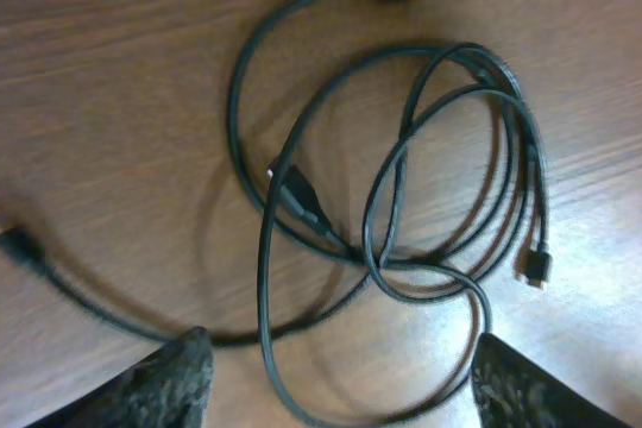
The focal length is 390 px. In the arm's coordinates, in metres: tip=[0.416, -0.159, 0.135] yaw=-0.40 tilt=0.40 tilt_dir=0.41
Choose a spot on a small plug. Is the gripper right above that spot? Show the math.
Small plug: at (300, 202)
Going straight down, the gripper lands at: (282, 231)
Gap right in the image ≈ 0.010 m
Gap up in the image ≈ 0.017 m
Image right, in the arm's axes = (cos(yaw), sin(yaw)) = (cos(-0.40), sin(-0.40)) = (0.921, -0.389)
Image up, in the arm's axes = (-sin(yaw), cos(yaw)) = (0.389, 0.921)
Move = gap right × image right + gap up × image up = 0.010 × (0.921, -0.389) + 0.017 × (0.389, 0.921) = (0.016, 0.012) m
Goal = tip + move = (0.416, -0.159) + (0.016, 0.012) = (0.432, -0.147) m
Distance to move = √(0.016² + 0.012²) = 0.02000 m
Lined up (within 0.02 m)? 0.02000 ≥ 0.02, so no
